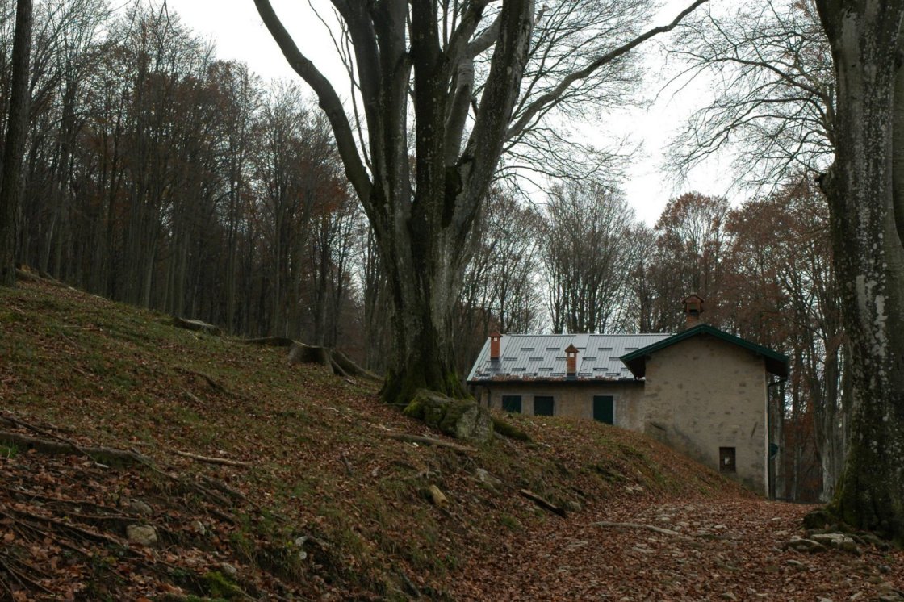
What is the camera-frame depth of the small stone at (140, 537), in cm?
530.9
